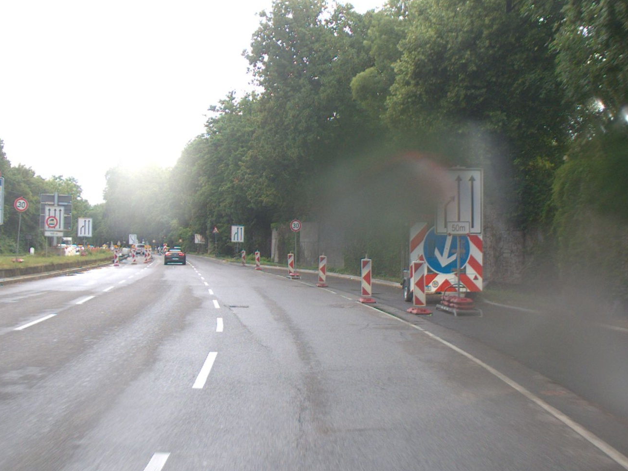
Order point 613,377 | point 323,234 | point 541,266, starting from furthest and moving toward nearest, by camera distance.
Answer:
point 323,234, point 541,266, point 613,377

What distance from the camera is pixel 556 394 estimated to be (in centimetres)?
835

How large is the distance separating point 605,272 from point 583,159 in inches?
226

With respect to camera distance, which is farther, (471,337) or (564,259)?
(564,259)

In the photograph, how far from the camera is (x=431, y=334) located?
561 inches

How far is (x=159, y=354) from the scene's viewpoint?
36.0 ft

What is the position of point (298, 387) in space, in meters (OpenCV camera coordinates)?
(-0.17, 1.64, 8.83)

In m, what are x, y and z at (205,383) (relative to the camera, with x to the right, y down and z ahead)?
(-1.23, 1.60, 8.83)

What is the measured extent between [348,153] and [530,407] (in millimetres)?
48396

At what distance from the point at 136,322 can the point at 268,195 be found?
50084 mm

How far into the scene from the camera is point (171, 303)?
21270mm

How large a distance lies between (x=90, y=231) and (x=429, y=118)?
48.5 meters

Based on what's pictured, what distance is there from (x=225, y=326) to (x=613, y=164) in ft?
38.8

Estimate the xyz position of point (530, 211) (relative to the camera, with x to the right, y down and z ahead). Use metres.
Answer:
(7.89, -0.84, 28.57)

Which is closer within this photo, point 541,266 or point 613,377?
point 613,377

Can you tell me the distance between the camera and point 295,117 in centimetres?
5573

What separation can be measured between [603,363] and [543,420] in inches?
153

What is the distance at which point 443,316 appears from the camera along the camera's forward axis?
1832cm

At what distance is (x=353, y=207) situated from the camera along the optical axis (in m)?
59.1

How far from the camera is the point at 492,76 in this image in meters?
28.8

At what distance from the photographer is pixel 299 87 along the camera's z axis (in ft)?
191

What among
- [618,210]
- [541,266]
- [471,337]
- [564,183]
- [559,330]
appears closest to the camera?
[471,337]

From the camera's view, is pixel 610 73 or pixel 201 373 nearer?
pixel 201 373
